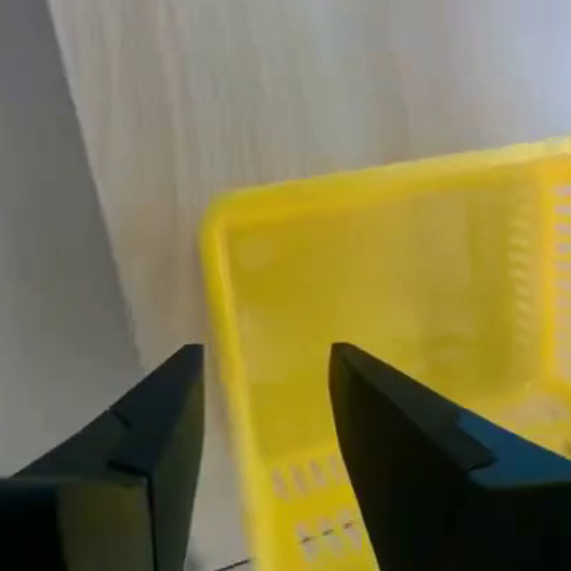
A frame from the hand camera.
the yellow basket at <515, 265> depth along approach from the gripper tips: 12.1 cm.
lateral correction for the yellow basket at <515, 265>: Right.
